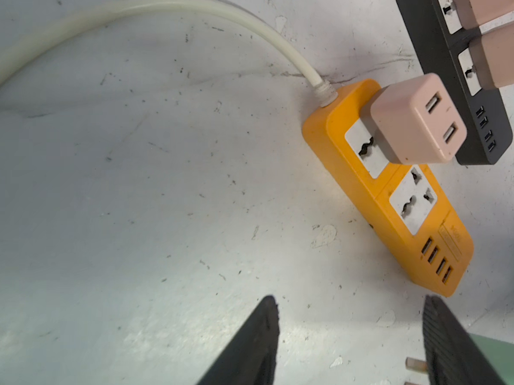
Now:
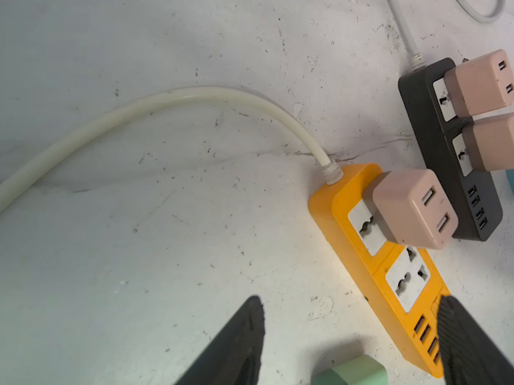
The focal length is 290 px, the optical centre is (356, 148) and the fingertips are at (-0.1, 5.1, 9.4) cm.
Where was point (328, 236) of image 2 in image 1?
[325, 162]
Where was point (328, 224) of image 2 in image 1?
[324, 148]
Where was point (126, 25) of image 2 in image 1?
out of view
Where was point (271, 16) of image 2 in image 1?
out of view
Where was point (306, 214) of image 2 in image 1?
[300, 140]
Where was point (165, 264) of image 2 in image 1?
[148, 194]
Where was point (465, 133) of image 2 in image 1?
[472, 48]
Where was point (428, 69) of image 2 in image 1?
out of view
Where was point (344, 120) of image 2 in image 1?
[336, 37]
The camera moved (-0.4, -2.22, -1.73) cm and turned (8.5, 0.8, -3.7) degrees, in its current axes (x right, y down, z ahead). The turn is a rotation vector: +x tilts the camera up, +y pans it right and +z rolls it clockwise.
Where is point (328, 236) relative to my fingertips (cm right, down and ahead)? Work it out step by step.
Match in image 1: (325, 162)
Lens distortion: small, but non-square pixels can throw off triangulation
Depth ≈ 20.0 cm
Right of the camera ≈ -1.9 cm
Down from the camera ≈ 5.7 cm
Offset = (right, down, depth) − fingertips = (-1.9, 5.7, 20.0) − (-0.1, 5.1, 9.4) = (-1.8, 0.6, 10.6) cm
Is that point where the fingertips would close? no
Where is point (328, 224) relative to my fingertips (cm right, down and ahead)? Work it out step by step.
Match in image 1: (324, 148)
Lens distortion: small, but non-square pixels can throw off triangulation
Depth ≈ 18.9 cm
Right of the camera ≈ -1.8 cm
Down from the camera ≈ 4.7 cm
Offset = (right, down, depth) − fingertips = (-1.8, 4.7, 18.9) − (-0.1, 5.1, 9.4) = (-1.7, -0.4, 9.5) cm
Is that point where the fingertips would close? no
